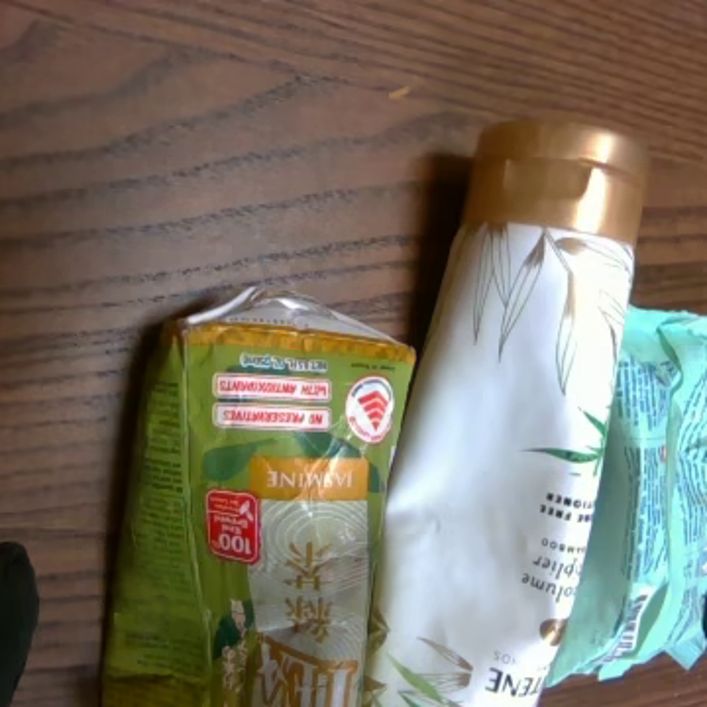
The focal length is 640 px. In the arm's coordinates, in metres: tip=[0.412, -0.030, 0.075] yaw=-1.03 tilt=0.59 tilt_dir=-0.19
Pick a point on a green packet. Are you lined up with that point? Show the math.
Green packet: pixel (692, 385)
Spot straight below the gripper: (276, 513)
Error right in the picture ≈ 0.144 m
Error up in the picture ≈ 0.022 m
Picture right, in the arm's axes = (cos(yaw), sin(yaw)) = (cos(-1.03), sin(-1.03)) = (0.515, -0.857)
Picture up, in the arm's axes = (-sin(yaw), cos(yaw)) = (0.857, 0.515)
Move = error right · picture right + error up · picture up = 0.144 · (0.515, -0.857) + 0.022 · (0.857, 0.515) = (0.093, -0.112) m
Target = tip + move = (0.412, -0.030) + (0.093, -0.112) = (0.505, -0.142) m
Length of the move = √(0.093² + (-0.112)²) = 0.146 m
Lined up (within 0.02 m)? 0.146 ≥ 0.02, so no
